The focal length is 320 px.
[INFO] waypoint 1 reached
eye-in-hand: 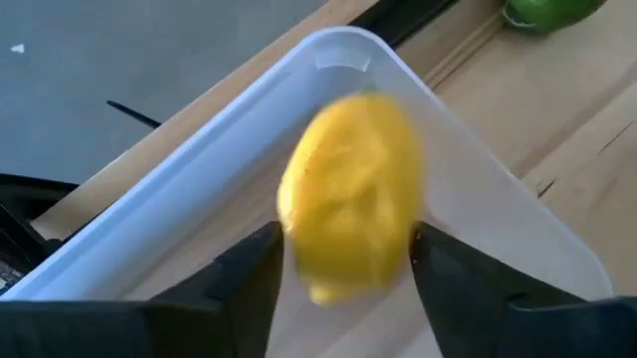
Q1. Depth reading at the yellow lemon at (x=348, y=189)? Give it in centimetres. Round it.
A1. 11

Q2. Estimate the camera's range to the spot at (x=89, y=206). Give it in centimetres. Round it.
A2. 16

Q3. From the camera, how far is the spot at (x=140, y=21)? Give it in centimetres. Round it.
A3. 100

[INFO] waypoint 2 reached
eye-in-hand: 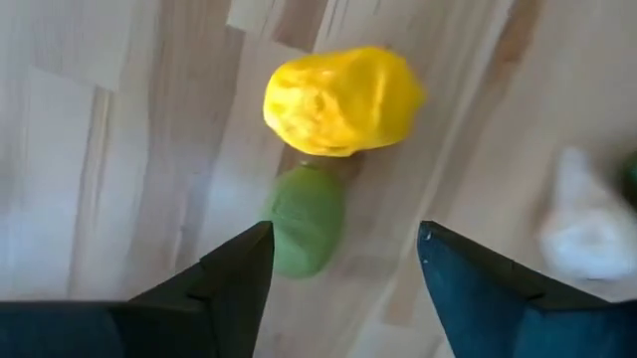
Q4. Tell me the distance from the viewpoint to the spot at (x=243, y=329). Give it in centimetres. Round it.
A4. 8

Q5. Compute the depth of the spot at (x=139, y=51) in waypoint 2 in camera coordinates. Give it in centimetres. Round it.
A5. 16

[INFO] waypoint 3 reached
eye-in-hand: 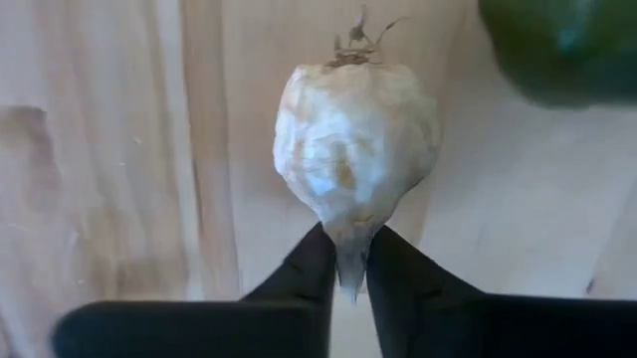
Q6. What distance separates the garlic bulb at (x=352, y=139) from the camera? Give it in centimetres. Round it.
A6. 8

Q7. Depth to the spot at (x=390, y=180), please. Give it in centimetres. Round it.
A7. 8

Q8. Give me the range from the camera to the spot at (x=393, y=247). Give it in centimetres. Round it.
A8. 8

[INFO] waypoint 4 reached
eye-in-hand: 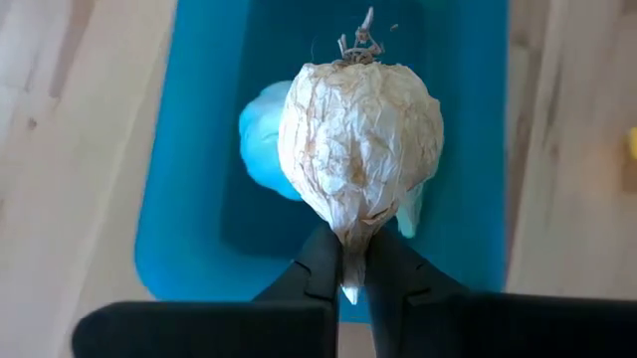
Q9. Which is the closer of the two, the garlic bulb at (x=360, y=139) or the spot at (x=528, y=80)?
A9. garlic bulb at (x=360, y=139)

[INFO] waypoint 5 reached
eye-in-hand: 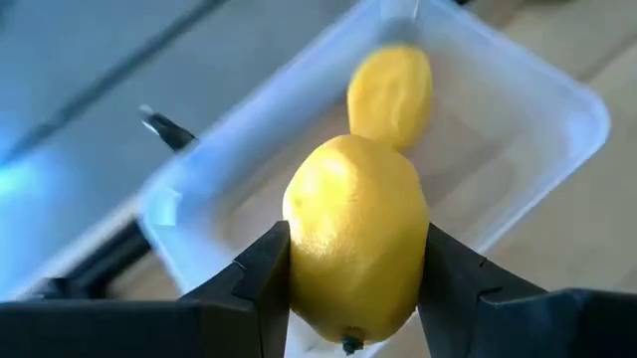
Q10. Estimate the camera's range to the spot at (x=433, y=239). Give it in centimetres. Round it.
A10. 9

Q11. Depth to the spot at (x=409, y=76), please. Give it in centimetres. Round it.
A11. 17

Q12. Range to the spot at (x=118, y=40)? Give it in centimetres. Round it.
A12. 158

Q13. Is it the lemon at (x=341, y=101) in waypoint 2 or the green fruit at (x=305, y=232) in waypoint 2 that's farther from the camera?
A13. green fruit

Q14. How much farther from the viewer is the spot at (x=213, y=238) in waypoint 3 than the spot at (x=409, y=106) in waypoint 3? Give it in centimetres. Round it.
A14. 4

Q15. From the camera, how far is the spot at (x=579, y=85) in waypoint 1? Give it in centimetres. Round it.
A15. 17

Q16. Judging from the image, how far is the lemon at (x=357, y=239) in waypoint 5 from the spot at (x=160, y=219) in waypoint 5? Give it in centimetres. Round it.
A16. 14

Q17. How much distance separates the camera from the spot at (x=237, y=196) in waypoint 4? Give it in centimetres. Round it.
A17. 17

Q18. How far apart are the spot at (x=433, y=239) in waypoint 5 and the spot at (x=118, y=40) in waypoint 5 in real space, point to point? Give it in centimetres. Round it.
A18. 194

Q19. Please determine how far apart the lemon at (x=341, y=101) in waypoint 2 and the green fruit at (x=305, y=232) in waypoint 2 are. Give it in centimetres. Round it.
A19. 6

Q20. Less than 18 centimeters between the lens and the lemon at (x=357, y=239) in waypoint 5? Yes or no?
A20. Yes

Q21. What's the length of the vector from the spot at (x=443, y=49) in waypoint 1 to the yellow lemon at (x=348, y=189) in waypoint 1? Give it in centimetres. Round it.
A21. 12

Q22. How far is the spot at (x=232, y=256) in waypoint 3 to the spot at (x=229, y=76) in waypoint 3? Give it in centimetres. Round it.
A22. 7

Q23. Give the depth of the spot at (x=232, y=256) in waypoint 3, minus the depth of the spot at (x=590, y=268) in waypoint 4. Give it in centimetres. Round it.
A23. -5

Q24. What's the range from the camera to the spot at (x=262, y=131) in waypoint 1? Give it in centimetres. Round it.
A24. 14

